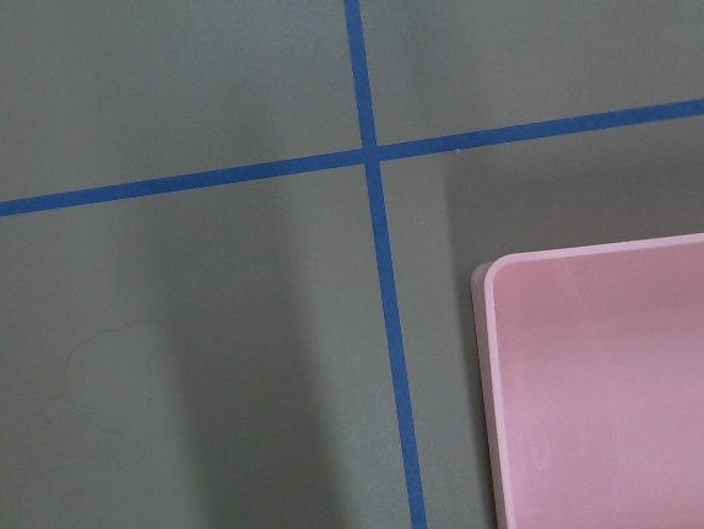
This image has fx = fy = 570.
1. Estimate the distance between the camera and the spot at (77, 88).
roughly 381 millimetres
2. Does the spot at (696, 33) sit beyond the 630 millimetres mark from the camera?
nope
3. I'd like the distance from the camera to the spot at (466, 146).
roughly 374 millimetres
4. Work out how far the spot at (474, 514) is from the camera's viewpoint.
roughly 385 millimetres
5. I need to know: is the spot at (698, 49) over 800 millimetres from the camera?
nope
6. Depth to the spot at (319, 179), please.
roughly 378 millimetres
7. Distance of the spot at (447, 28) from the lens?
roughly 371 millimetres
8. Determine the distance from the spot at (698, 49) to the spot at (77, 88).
roughly 410 millimetres
